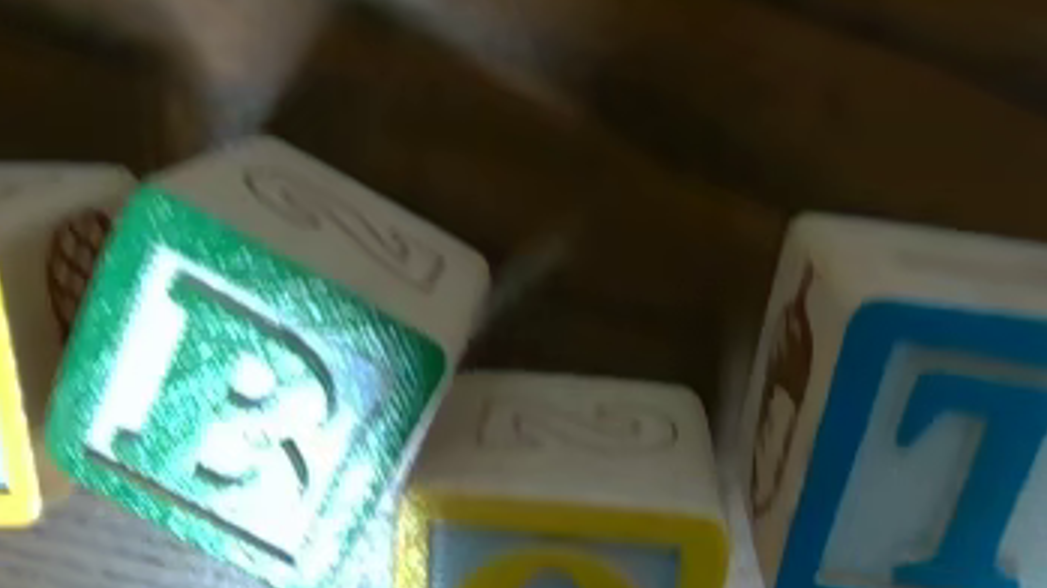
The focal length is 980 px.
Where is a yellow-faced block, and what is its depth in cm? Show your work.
Pixel: (559, 520)
Opposite edges: (396, 546), (720, 587)
Size in pixels = √((720 - 396)² + (587 - 546)²) = 327 px
Physical size ≈ 2.9 cm
Depth = focal length × physical size / size in pixels = 980 × 2.9 / 327 = 8.7 cm
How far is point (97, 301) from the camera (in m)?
0.084
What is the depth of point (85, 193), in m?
0.100
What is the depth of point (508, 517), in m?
0.087
